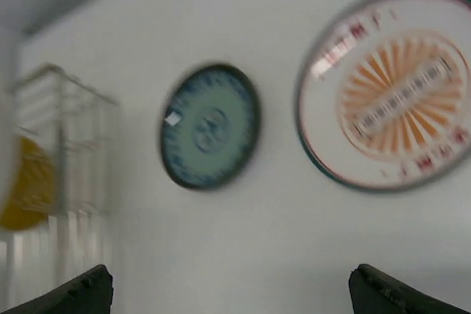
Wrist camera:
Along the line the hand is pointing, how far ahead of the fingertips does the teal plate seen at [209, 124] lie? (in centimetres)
Approximately 31.1 centimetres.
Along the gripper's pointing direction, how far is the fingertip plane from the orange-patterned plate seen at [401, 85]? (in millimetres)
Approximately 230 millimetres.
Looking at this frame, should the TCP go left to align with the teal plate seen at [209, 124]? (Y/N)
Y.
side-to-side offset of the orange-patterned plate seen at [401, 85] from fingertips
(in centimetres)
15.6 centimetres right.
